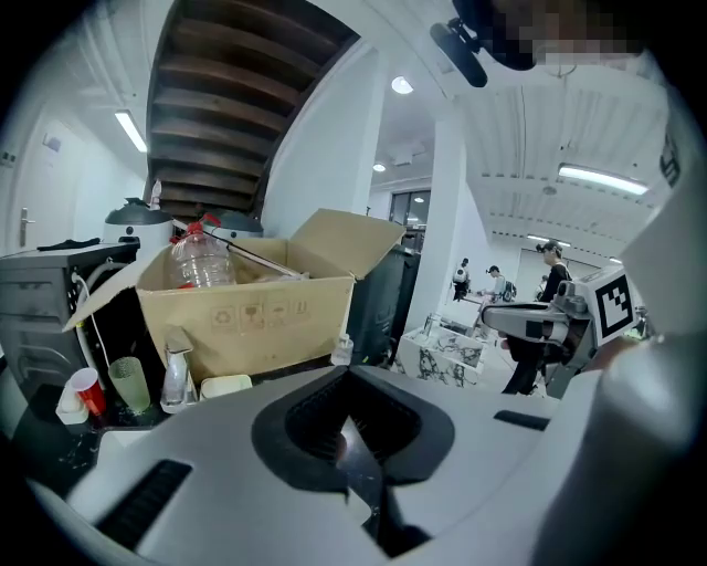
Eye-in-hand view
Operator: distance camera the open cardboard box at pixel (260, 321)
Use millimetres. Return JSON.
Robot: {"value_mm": 348}
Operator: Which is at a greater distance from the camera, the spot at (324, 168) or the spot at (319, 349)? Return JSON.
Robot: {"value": "spot at (324, 168)"}
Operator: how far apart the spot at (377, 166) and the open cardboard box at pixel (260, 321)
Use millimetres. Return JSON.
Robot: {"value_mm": 7301}
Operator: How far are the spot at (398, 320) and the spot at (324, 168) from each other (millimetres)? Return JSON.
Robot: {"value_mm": 1458}
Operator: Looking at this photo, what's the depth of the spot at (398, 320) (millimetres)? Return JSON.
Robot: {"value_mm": 1635}
